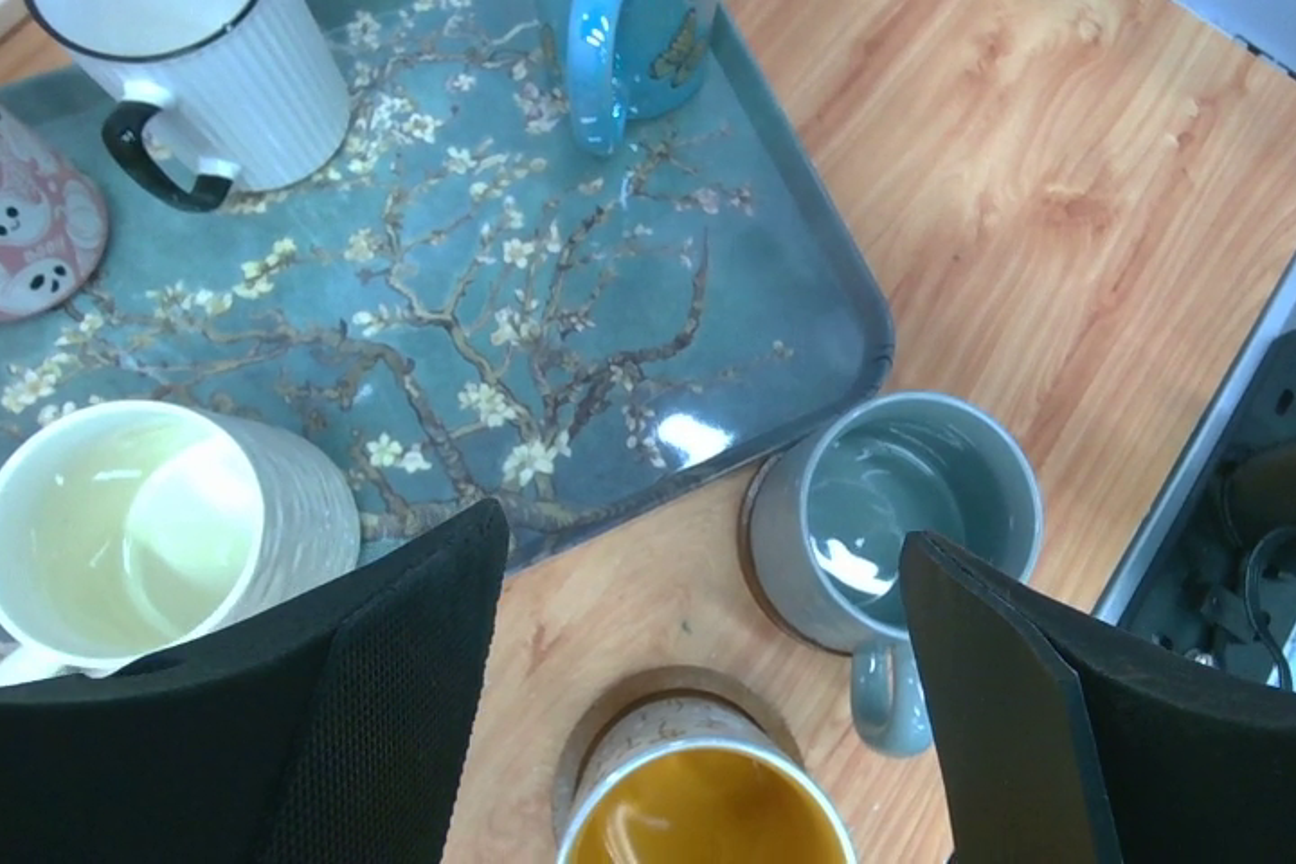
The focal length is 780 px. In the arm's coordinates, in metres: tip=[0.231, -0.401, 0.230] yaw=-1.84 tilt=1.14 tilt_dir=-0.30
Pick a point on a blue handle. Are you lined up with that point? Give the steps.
Blue handle: pixel (593, 89)
Spot straight below the gripper: (669, 603)
Gap right in the picture ≈ -0.040 m
Gap up in the picture ≈ 0.193 m
Picture right, in the arm's axes = (cos(yaw), sin(yaw)) = (cos(-1.84), sin(-1.84)) = (-0.266, -0.964)
Picture up, in the arm's axes = (-sin(yaw), cos(yaw)) = (0.964, -0.266)
Move = gap right × picture right + gap up × picture up = -0.040 × (-0.266, -0.964) + 0.193 × (0.964, -0.266) = (0.197, -0.013) m
Goal = tip + move = (0.231, -0.401) + (0.197, -0.013) = (0.428, -0.414) m
Length of the move = √(0.197² + (-0.013)²) = 0.197 m
Lined up (within 0.02 m)? 0.197 ≥ 0.02, so no
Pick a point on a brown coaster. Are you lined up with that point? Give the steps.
Brown coaster: pixel (661, 683)
Spot straight below the gripper: (669, 603)
Gap right in the picture ≈ -0.003 m
Gap up in the picture ≈ -0.035 m
Picture right, in the arm's axes = (cos(yaw), sin(yaw)) = (cos(-1.84), sin(-1.84)) = (-0.266, -0.964)
Picture up, in the arm's axes = (-sin(yaw), cos(yaw)) = (0.964, -0.266)
Move = gap right × picture right + gap up × picture up = -0.003 × (-0.266, -0.964) + (-0.035) × (0.964, -0.266) = (-0.033, 0.012) m
Goal = tip + move = (0.231, -0.401) + (-0.033, 0.012) = (0.198, -0.389) m
Length of the move = √((-0.033)² + 0.012²) = 0.035 m
Lined up (within 0.02 m)? 0.035 ≥ 0.02, so no
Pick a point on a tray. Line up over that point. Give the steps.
Tray: pixel (566, 387)
Spot straight below the gripper: (669, 603)
Gap right in the picture ≈ -0.052 m
Gap up in the picture ≈ 0.098 m
Picture right, in the arm's axes = (cos(yaw), sin(yaw)) = (cos(-1.84), sin(-1.84)) = (-0.266, -0.964)
Picture up, in the arm's axes = (-sin(yaw), cos(yaw)) = (0.964, -0.266)
Move = gap right × picture right + gap up × picture up = -0.052 × (-0.266, -0.964) + 0.098 × (0.964, -0.266) = (0.108, 0.024) m
Goal = tip + move = (0.231, -0.401) + (0.108, 0.024) = (0.339, -0.377) m
Length of the move = √(0.108² + 0.024²) = 0.111 m
Already lined up (within 0.02 m)? 0.111 ≥ 0.02, so no
